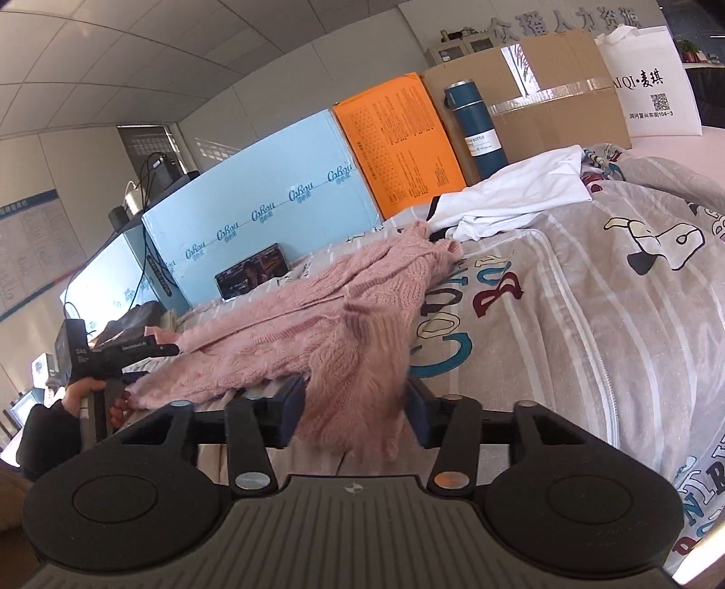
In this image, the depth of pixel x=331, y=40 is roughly 3.36 m.
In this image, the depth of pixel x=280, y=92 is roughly 3.70 m.
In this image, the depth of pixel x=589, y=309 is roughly 0.18 m.
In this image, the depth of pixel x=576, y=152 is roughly 0.37 m.
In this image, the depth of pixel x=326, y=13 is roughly 2.75 m.
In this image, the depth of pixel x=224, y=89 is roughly 3.73 m.
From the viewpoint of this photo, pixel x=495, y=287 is 0.27 m away.
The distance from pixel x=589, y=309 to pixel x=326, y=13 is 4.14 m.
